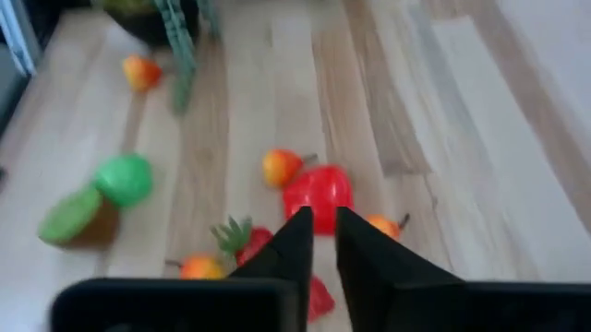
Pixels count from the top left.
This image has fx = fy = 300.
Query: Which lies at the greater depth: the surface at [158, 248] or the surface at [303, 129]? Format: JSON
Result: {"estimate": "surface at [303, 129]"}
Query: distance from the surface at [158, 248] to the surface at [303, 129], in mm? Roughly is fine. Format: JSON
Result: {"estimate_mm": 156}
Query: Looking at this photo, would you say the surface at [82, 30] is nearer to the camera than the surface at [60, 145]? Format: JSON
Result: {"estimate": false}
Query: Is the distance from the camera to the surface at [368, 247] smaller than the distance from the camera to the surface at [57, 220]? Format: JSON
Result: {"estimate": true}
